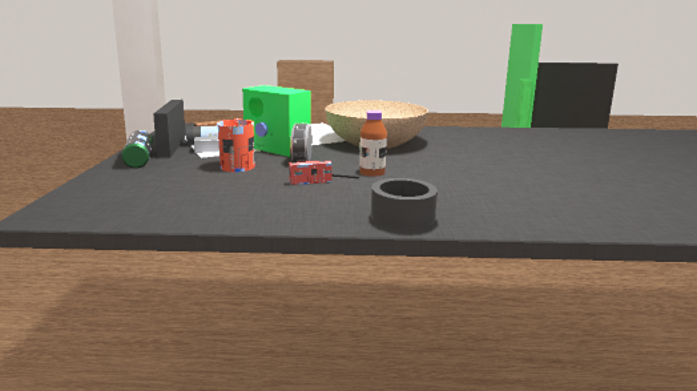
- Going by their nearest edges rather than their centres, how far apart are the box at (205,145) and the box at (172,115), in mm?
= 43
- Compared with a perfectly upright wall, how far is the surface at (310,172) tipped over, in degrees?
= 0
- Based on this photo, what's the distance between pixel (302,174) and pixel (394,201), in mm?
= 246
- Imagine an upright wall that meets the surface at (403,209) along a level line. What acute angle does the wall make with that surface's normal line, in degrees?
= 90
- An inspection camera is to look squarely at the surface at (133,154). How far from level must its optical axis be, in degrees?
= 0
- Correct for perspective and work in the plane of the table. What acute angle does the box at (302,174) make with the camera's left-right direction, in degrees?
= 14
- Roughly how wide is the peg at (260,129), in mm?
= 32
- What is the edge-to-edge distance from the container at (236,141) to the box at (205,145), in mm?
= 90
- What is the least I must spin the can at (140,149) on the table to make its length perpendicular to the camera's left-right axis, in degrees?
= 19
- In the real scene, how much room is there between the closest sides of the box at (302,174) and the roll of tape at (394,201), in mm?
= 148
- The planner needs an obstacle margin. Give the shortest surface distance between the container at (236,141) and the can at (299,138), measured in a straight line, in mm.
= 75
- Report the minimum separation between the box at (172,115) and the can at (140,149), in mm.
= 10
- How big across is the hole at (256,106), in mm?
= 48
